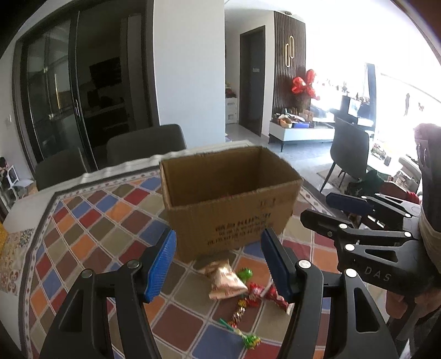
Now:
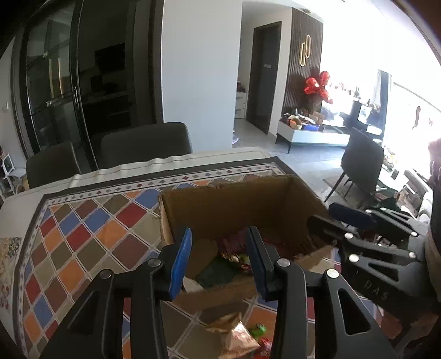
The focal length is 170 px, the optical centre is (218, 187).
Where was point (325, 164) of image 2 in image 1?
[319, 160]
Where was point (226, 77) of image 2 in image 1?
[214, 83]
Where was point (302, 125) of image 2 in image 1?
[292, 123]
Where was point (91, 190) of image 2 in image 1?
[100, 183]
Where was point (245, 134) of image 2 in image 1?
[238, 138]
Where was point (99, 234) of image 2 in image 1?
[108, 212]
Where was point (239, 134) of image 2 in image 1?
[232, 137]
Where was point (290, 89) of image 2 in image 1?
[278, 90]
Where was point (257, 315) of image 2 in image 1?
[244, 263]
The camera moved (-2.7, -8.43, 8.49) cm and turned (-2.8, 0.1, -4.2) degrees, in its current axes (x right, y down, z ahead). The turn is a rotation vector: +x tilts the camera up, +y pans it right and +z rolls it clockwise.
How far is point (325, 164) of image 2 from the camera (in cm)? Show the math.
Same point in image 1: (319, 160)
Lens distortion: too large to triangulate
Depth ≈ 217.0 cm
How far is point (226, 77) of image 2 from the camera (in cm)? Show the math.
Same point in image 1: (214, 83)
Lens distortion: too large to triangulate
Depth ≈ 113.7 cm
